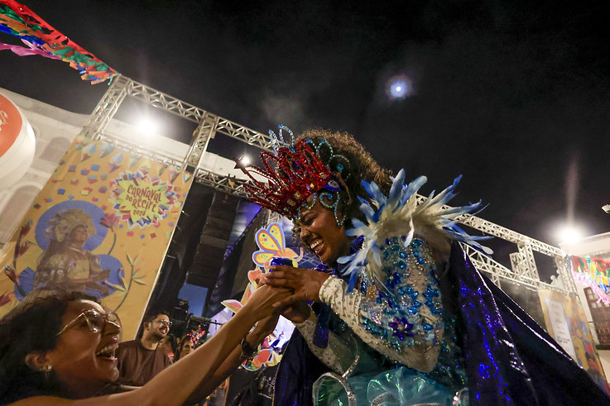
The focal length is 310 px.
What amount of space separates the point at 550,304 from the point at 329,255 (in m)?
12.0

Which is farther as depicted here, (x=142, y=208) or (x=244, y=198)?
(x=244, y=198)

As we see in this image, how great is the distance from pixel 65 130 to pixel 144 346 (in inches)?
193

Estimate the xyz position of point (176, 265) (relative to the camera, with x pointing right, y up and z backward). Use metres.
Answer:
(-4.10, -2.01, -9.81)

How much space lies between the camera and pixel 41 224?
4.63 metres

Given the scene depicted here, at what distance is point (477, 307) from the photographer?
4.49 feet

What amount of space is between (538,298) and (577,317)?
1684 mm

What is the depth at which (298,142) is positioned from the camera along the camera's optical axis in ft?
7.18

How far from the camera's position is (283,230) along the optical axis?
19.7 feet

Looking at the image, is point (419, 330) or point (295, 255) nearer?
point (419, 330)

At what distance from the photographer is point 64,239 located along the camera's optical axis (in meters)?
4.69

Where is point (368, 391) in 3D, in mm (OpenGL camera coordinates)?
(282, -839, -1389)

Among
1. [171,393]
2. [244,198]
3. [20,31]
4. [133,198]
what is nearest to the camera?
[171,393]

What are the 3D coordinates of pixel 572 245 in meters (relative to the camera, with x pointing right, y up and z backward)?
(13.15, -2.08, -15.71)

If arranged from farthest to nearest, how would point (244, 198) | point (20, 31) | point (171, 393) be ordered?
point (244, 198) > point (20, 31) > point (171, 393)

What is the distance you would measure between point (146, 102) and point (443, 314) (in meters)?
6.66

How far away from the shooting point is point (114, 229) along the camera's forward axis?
513 cm

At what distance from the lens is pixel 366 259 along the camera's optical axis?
1427 millimetres

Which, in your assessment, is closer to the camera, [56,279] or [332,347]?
[332,347]

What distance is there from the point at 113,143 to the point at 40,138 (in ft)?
6.33

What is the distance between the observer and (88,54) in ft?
16.7

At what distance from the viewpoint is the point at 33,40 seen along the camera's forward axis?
4.46 meters

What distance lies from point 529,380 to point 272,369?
8.94ft
